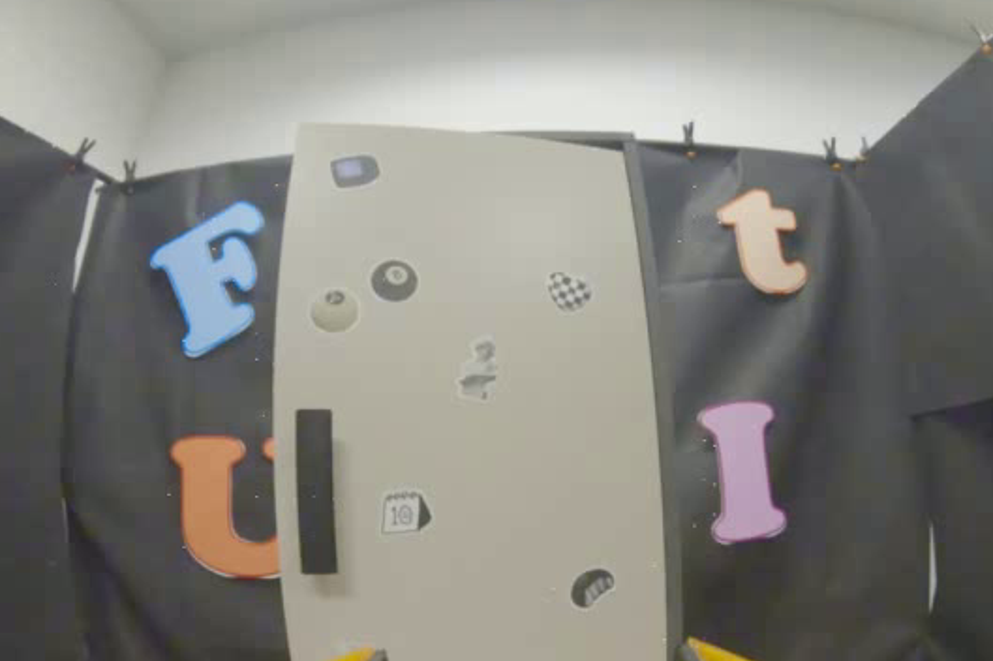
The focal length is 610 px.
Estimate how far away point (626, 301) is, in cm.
54.8
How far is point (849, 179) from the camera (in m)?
1.108
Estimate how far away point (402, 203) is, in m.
0.510
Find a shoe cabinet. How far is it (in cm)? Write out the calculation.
Location: (477, 483)
Opposite edges: (275, 487), (659, 453)
Size in pixels = sqrt((659 - 275)^2 + (487 - 453)^2) = 386 px
Real size ≈ 32.7 cm
Depth = focal length * real size / size in pixels = 610 * 32.7 / 386 = 51.7 cm
